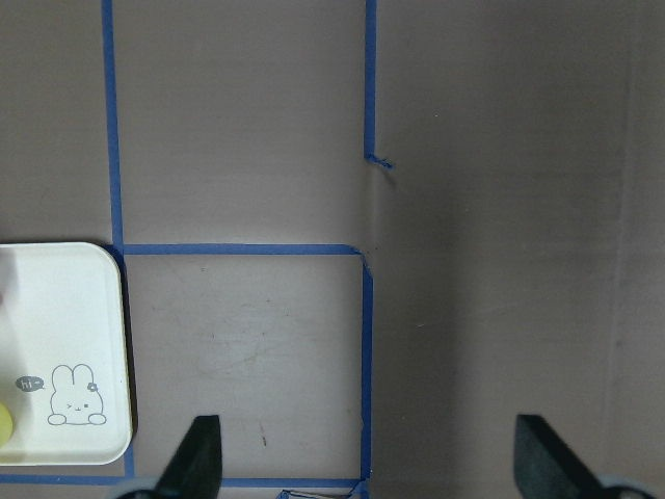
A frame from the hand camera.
Give me the range from the camera to the point at (x=161, y=294). Reply in plain English.
Answer:
In this image, the depth of the point at (x=161, y=294) is roughly 46.8 cm.
does the point at (x=485, y=195) sit further than 90 cm away from the lens
Answer:
No
In this picture, how far from the camera is the point at (x=476, y=20)? Reply in plain English.
Answer:
Looking through the camera, the point at (x=476, y=20) is about 43.4 cm away.
At what distance from the camera does the point at (x=148, y=153) appear? Reply in plain English.
Answer:
The point at (x=148, y=153) is at a depth of 45.2 cm.
How far are the point at (x=5, y=257) and the point at (x=485, y=195) from each other? Reply in plain English.
Answer:
As the crow flies, the point at (x=5, y=257) to the point at (x=485, y=195) is 46.2 cm.
camera to the point at (x=5, y=257) distance pls
Reply in plain English.
Answer:
From the lens, the point at (x=5, y=257) is about 46.3 cm away.
